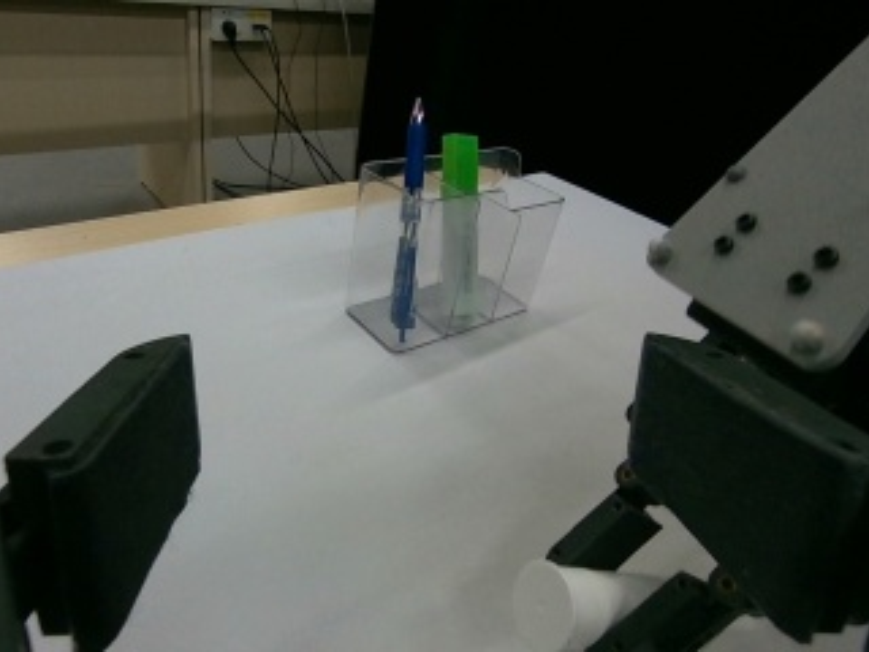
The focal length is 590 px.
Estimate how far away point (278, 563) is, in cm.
23.6
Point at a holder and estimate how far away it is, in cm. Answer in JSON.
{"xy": [487, 226], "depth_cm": 34.6}
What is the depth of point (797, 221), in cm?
13.2
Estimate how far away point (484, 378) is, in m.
0.355
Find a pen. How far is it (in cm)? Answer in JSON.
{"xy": [403, 319], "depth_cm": 35.5}
